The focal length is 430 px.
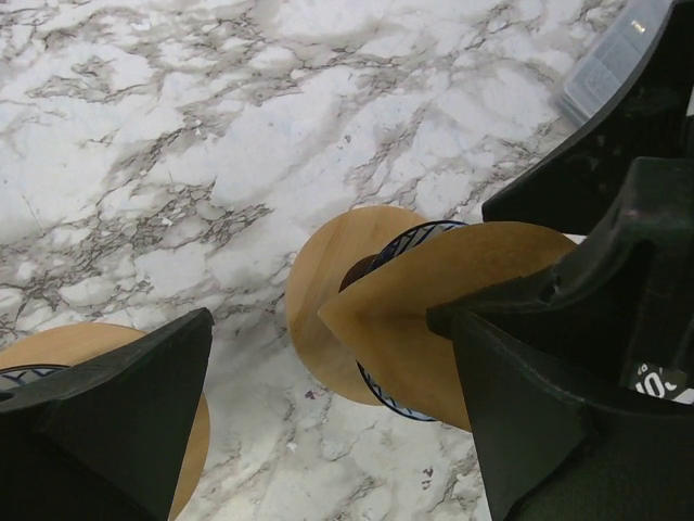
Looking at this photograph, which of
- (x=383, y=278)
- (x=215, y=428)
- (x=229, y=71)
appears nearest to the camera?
(x=383, y=278)

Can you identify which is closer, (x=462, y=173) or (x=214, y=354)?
(x=214, y=354)

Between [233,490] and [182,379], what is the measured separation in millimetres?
286

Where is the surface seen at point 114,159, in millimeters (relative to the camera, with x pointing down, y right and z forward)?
(-91, -202, 361)

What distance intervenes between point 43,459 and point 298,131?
0.373 meters

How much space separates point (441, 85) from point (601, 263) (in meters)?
0.408

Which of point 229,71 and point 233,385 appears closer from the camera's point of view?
point 233,385

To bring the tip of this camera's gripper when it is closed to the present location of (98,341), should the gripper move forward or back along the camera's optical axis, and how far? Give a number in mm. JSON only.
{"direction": "forward", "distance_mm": 67}

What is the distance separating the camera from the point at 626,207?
0.085 meters

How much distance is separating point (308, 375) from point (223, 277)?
4.52 inches

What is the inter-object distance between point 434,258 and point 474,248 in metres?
0.016

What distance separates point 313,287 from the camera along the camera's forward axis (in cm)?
24.8

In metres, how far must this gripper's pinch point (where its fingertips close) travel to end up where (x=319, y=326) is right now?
0.098

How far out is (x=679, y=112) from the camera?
0.147 metres

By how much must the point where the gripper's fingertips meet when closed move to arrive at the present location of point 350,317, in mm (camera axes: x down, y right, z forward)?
(1, 7, 12)

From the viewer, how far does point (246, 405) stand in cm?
36.6

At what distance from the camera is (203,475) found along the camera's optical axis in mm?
351

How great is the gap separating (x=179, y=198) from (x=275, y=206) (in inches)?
3.31

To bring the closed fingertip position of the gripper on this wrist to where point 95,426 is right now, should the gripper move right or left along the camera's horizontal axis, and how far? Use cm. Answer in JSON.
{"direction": "left", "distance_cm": 4.2}

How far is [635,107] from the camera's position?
15.1cm

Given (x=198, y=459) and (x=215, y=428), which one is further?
(x=215, y=428)

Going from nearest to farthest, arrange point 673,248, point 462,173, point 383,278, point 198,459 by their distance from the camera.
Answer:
point 673,248 → point 383,278 → point 198,459 → point 462,173

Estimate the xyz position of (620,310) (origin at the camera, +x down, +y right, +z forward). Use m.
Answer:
(0.012, 0.069, 0.108)

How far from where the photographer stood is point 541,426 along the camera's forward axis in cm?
8.0

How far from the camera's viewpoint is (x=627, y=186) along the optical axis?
0.091m

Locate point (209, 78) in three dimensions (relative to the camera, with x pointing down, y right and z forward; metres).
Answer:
(-0.173, -0.130, 0.390)

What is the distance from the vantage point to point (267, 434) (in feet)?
1.205
